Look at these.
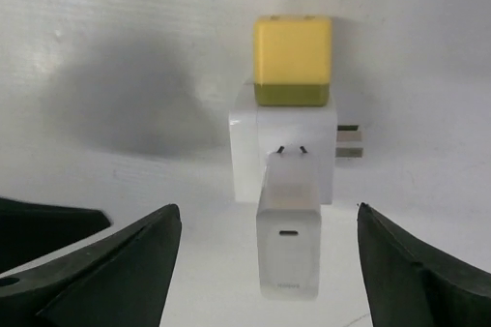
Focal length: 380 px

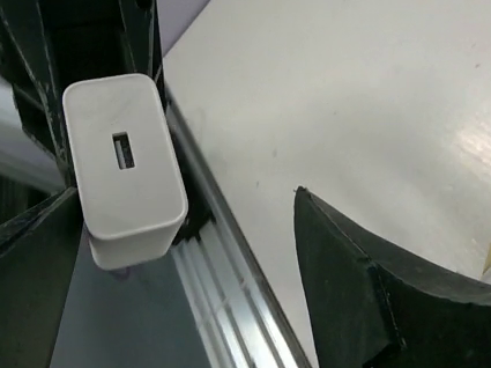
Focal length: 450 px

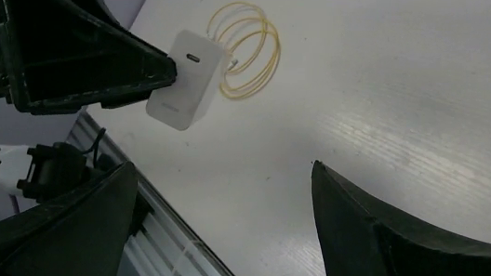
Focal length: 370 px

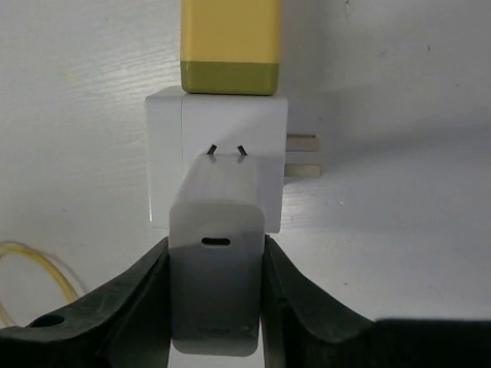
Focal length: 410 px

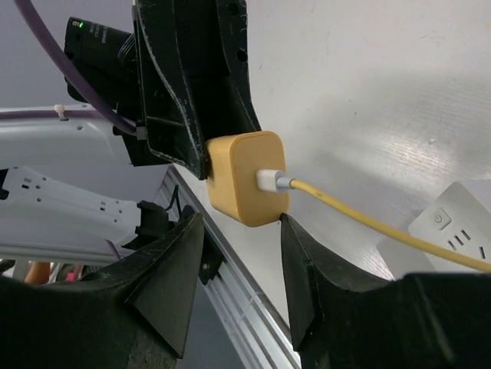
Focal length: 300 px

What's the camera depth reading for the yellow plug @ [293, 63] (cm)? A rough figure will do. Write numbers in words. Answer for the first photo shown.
Twenty centimetres
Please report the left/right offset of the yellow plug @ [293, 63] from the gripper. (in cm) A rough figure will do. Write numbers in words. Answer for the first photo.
One centimetre right
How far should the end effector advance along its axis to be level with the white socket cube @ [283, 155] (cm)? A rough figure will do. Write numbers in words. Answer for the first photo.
Six centimetres
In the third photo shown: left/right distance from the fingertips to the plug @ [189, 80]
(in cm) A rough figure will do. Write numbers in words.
Two centimetres left
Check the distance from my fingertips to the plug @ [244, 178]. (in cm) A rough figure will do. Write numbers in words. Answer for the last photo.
Three centimetres
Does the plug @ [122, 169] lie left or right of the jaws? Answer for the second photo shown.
Left
